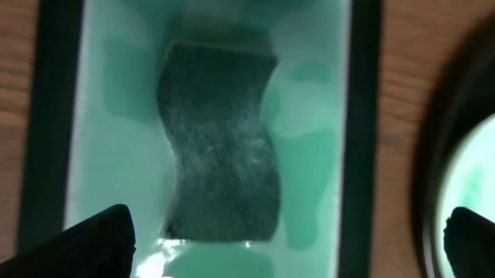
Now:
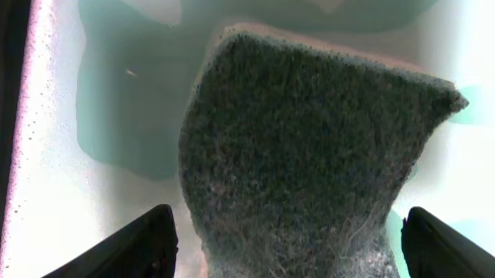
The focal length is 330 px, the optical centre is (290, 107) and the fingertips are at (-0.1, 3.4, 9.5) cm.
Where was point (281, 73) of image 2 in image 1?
[193, 58]
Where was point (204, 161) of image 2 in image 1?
[165, 103]
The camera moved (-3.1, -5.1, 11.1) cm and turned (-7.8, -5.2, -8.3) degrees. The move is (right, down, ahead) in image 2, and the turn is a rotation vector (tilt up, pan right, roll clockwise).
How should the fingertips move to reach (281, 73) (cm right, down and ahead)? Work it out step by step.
Same point in image 1: (193, 58)
Lens distortion: small
Without the rotation = (193, 58) rotated by (7.8, 5.2, 8.3) degrees = (233, 1)
Shift in y = 1 - 73 = -72 px
Pixels from centre = 1 - 107 = -106 px
Depth = (focal length × move down - pixels from centre × move ahead) / shift = (330 × (-5.1) - (-106) × 11.1) / (-72) = (-1683 - (-1176.6)) / (-72) = -506.4 / (-72) = 7.0 cm
Right of the camera = (x - centre x) × depth / focal length = (281 - 290) × 7.0 / 330 = -0.2 cm
Down from the camera = (y - centre y) × depth / focal length = (73 - 107) × 7.0 / 330 = -0.7 cm
Offset = (right, down, depth) - fingertips = (-0.2, -0.7, 7.0) - (-0.1, 3.4, 9.5) = (-0.1, -4.1, -2.5) cm
Is that point where the fingertips would close? no
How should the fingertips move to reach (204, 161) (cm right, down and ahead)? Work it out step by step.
Same point in image 1: (165, 103)
Lens distortion: small
Without the rotation = (165, 103) rotated by (7.8, 5.2, 8.3) degrees = (202, 43)
Shift in y = 43 - 161 = -118 px
Pixels from centre = 43 - 107 = -64 px
Depth = (focal length × move down - pixels from centre × move ahead) / shift = (330 × (-5.1) - (-64) × 11.1) / (-118) = (-1683 - (-710.4)) / (-118) = -972.6 / (-118) = 8.2 cm
Right of the camera = (x - centre x) × depth / focal length = (204 - 290) × 8.2 / 330 = -2.1 cm
Down from the camera = (y - centre y) × depth / focal length = (161 - 107) × 8.2 / 330 = 1.3 cm
Offset = (right, down, depth) - fingertips = (-2.1, 1.3, 8.2) - (-0.1, 3.4, 9.5) = (-2.0, -2.1, -1.3) cm
Is that point where the fingertips would close? no
